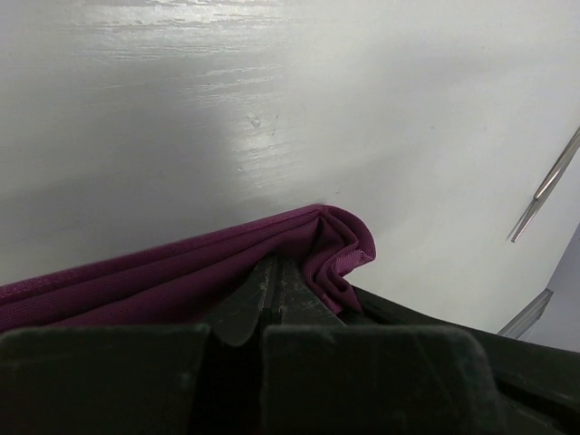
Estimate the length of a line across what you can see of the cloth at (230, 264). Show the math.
Physical span ≈ 12.3 cm
Edge pixels: (32, 278), (375, 255)
Span in pixels = √((375 - 32)² + (278 - 255)²) = 344 px
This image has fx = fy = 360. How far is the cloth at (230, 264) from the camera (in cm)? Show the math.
Distance = focal length · physical span / span in pixels = 360 · 12.3 / 344 = 12.9 cm
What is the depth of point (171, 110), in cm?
10.0
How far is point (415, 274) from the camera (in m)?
0.253
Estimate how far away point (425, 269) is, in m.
0.261
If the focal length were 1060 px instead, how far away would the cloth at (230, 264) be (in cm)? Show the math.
Distance = focal length · physical span / span in pixels = 1060 · 12.3 / 344 = 37.9 cm
